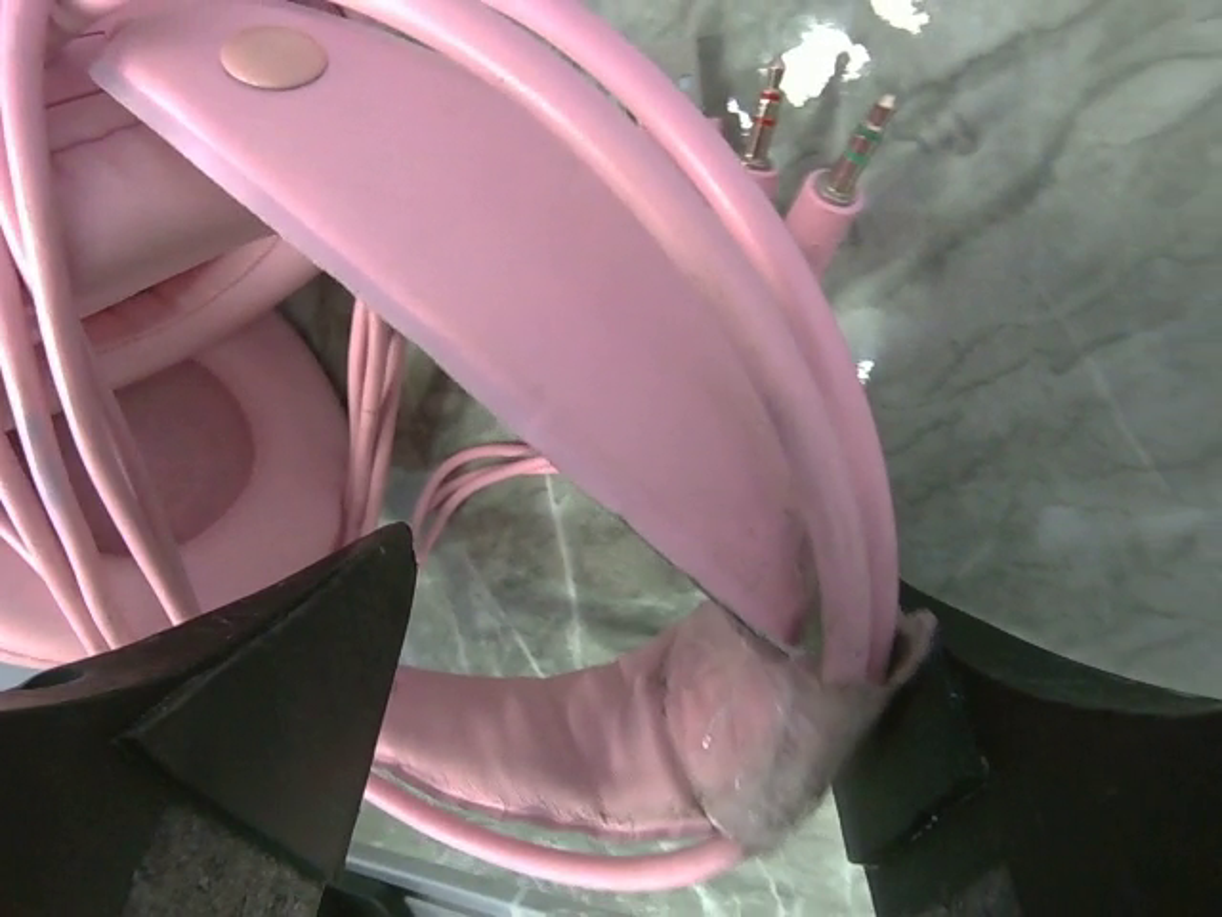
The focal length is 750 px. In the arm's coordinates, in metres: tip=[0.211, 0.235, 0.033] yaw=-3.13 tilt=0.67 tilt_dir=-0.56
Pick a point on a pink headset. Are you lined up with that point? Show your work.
Pink headset: at (587, 258)
Where the gripper would land, going straight down: (664, 489)
Offset right in the image ≈ 0.024 m (as if seen from straight overhead; perspective puts the point's pixel left of the landing spot)
Offset up in the image ≈ 0.070 m
Image right, in the arm's axes = (cos(yaw), sin(yaw)) = (cos(-3.13), sin(-3.13)) = (-1.000, -0.012)
Image up, in the arm's axes = (-sin(yaw), cos(yaw)) = (0.012, -1.000)
Move = offset right × image right + offset up × image up = 0.024 × (-1.000, -0.012) + 0.070 × (0.012, -1.000) = (-0.023, -0.070) m
New position = tip + move = (0.211, 0.235) + (-0.023, -0.070) = (0.188, 0.165) m
Distance to move = √((-0.023)² + (-0.070)²) = 0.074 m
Lined up (within 0.02 m)? 0.074 ≥ 0.02, so no
